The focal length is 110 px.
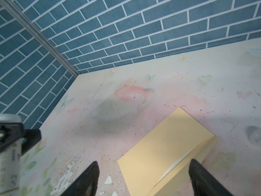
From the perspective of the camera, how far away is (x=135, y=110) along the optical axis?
14.67 inches

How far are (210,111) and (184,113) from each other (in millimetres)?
62

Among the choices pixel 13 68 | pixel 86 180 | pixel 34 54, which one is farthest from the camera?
pixel 34 54

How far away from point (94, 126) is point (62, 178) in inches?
6.36

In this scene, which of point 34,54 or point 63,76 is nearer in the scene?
point 34,54

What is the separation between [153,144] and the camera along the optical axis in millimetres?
275

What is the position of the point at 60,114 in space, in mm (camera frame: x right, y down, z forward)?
(-336, 76, 576)

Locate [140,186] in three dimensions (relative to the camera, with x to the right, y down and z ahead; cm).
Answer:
(2.3, 18.2, 23.6)

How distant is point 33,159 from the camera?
1.514ft

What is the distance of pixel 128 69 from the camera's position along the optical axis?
21.67 inches

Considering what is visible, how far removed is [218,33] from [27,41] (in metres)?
0.864

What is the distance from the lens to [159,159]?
0.249 metres

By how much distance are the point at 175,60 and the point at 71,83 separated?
2.248 ft

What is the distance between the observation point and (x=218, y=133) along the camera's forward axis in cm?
22.3

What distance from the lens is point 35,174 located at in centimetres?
40.7

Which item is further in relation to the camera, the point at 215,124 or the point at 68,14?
the point at 68,14

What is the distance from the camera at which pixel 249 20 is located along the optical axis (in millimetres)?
317
